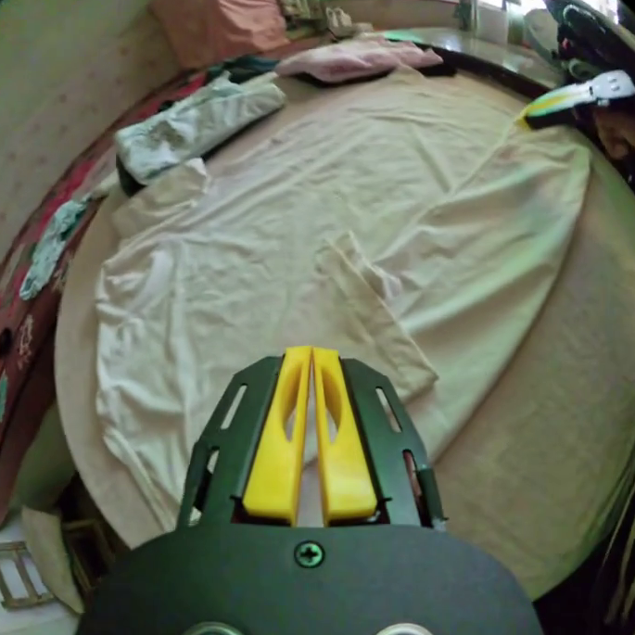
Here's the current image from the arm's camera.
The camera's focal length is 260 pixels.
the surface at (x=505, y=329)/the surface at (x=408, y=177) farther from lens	surface at (x=408, y=177)
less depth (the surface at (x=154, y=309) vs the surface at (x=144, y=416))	surface at (x=144, y=416)
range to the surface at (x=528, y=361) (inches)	6.3
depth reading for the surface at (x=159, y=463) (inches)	7.2
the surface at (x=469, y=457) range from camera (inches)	5.7
